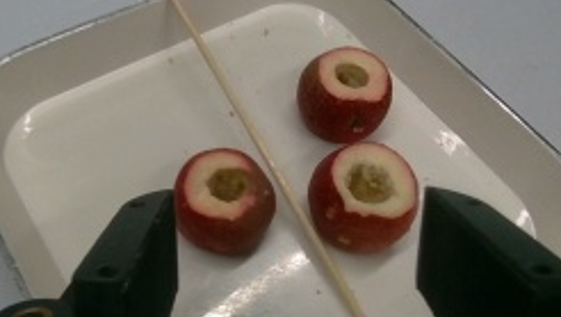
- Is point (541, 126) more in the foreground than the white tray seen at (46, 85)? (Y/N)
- N.
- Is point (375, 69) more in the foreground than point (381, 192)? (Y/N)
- N.
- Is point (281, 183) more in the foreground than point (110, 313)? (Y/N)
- N.
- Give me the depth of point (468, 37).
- Around 21.2 centimeters.
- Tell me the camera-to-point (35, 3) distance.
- Around 19.0 centimeters.
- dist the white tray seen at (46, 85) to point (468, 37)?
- Around 16.4 centimeters.
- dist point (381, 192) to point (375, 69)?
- Around 4.6 centimeters.
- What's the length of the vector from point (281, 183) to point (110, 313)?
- Around 9.6 centimeters.
